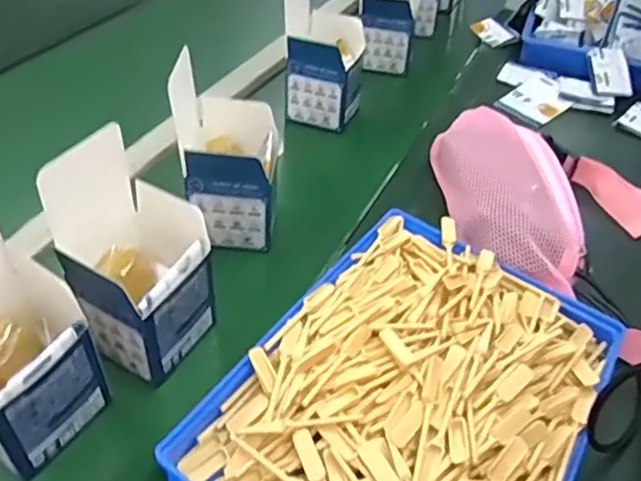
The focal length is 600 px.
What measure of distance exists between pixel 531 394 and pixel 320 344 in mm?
159

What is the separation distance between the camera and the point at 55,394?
0.422 meters

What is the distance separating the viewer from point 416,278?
1.763 feet

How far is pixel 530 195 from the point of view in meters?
0.599

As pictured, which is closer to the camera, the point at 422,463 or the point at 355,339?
the point at 422,463

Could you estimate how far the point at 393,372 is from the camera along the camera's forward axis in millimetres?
467

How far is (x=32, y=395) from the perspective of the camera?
40.2cm

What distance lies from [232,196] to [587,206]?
1.360 feet

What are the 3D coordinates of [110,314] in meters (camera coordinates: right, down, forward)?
(-0.157, 0.054, 0.456)

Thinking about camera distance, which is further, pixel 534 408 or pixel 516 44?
pixel 516 44

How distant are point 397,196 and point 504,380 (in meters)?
0.311

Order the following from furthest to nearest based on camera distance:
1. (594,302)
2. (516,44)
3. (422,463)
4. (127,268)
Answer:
1. (516,44)
2. (594,302)
3. (127,268)
4. (422,463)

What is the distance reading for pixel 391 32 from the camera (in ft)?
2.829

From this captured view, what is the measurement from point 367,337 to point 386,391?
0.149 ft

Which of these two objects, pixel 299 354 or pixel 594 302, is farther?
pixel 594 302

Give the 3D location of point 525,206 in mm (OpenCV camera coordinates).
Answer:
(202, -35, 592)

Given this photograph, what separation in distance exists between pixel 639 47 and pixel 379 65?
379 millimetres

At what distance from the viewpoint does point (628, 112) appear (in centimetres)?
81.8

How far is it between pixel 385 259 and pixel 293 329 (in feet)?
0.379

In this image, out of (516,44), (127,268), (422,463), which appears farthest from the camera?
(516,44)

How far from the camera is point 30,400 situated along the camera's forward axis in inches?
15.82

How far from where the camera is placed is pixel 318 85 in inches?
29.20

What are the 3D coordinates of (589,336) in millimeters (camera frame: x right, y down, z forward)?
(230, 80, 523)
